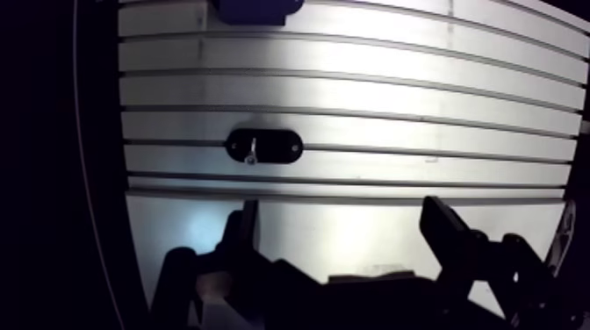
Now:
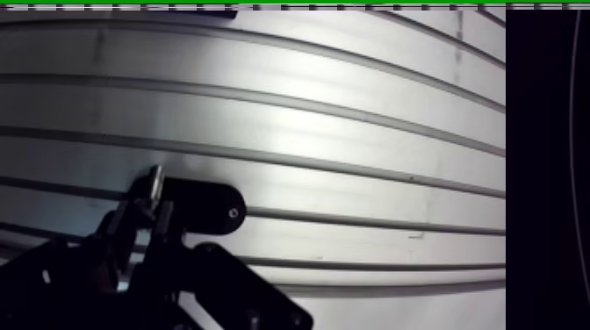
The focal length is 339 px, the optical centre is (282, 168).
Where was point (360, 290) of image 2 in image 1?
on the gripper
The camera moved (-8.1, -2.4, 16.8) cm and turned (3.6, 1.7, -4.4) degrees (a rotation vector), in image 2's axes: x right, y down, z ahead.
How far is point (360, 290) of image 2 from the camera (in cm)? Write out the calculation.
Match in image 1: it moves with the camera, so can't triangulate
Depth by eye ≈ 9.2 cm
